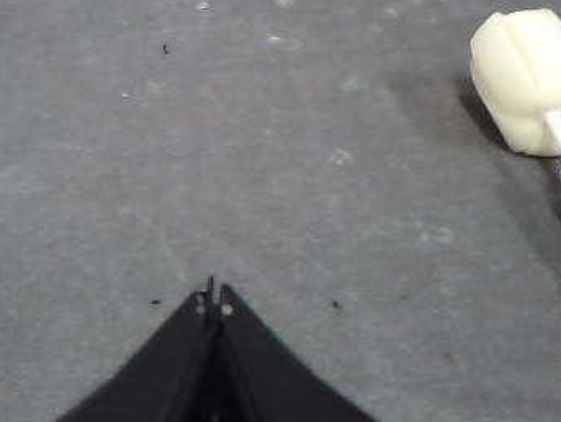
Q1. Determine whether the spot at 53,254 is positioned at a distance of less than 79 cm from the camera. True or false?
A1. true

Q2. What's the camera depth reading for the spot at 12,247?
A2. 32.0 cm

Q3. Would you say the spot at 166,223 sits under 66 cm away from the camera? True or false?
A3. true

Q4. Looking at this photo, what's the depth of the spot at 157,118?
A4. 41.5 cm

Q5. What is the distance between the camera and the spot at 64,215?
A5. 34.0 cm

Q6. distance from camera to the spot at 239,149?
A6. 39.2 cm

